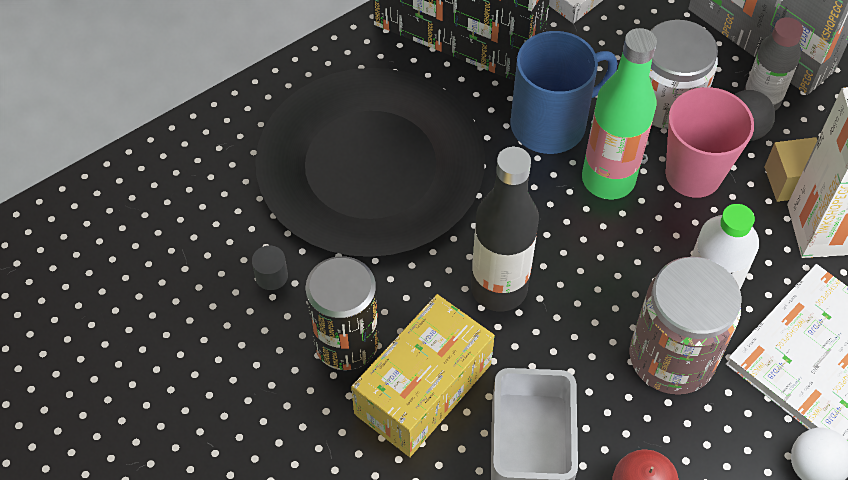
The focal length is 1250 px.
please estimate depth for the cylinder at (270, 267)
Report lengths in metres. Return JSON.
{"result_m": 1.29}
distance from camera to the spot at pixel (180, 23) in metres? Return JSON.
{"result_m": 2.63}
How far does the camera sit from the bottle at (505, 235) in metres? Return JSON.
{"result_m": 1.18}
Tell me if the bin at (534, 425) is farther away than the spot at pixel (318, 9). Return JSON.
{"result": false}
